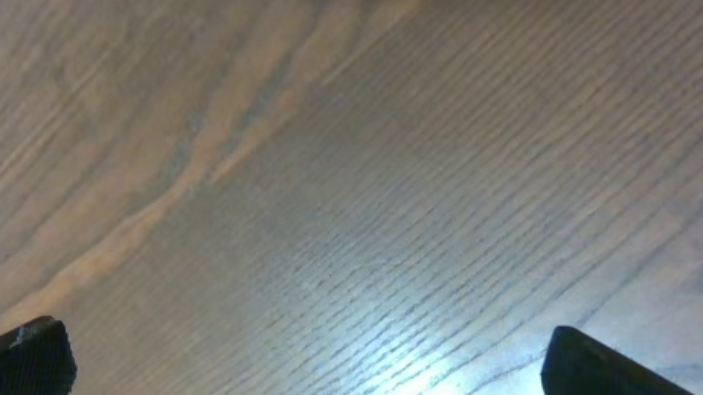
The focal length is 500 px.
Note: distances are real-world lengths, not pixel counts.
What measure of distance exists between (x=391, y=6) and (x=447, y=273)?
0.13m

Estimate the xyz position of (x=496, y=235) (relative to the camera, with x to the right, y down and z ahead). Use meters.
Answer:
(0.067, 0.018, 0.241)

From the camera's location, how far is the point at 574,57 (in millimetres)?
224

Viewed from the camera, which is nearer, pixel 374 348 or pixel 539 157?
pixel 539 157

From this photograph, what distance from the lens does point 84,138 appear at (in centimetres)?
25.2

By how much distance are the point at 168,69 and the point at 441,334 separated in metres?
0.19

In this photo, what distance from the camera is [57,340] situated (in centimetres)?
8.7

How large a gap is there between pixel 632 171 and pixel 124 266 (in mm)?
256

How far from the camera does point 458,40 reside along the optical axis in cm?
22.7

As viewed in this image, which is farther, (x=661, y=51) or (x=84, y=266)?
(x=84, y=266)

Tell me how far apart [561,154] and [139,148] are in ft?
0.68

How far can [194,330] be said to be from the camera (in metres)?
0.27

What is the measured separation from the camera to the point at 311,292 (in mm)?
255

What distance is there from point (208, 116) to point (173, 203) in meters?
0.05

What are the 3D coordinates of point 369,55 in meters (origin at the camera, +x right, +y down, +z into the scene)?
(0.008, -0.066, 0.231)

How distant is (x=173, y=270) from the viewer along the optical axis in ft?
0.85

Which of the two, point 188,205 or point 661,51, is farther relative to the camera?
point 188,205

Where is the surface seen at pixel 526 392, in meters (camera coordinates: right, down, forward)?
(0.085, 0.095, 0.253)

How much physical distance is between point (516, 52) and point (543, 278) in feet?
0.34

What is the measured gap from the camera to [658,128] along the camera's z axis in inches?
8.89

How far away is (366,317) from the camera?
25.4 centimetres
